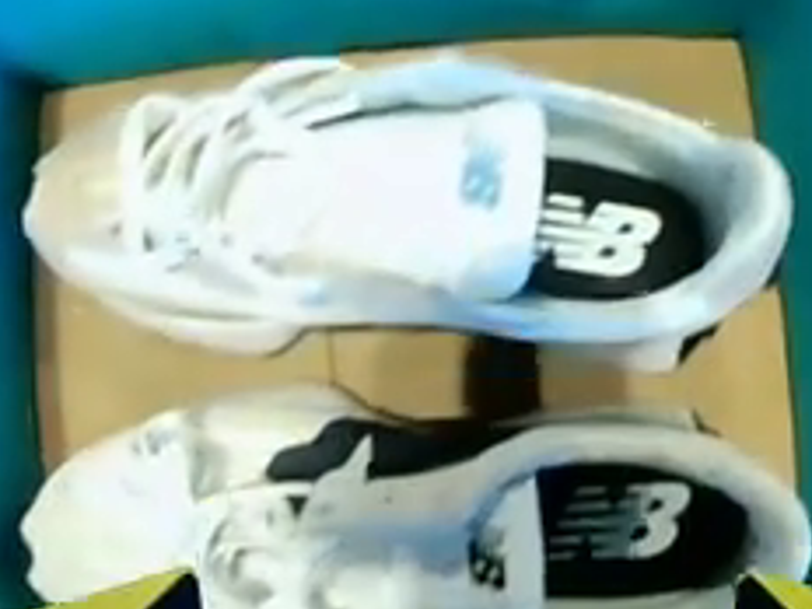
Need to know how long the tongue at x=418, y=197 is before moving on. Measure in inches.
3.5 inches
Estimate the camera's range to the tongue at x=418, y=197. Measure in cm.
20.9 centimetres
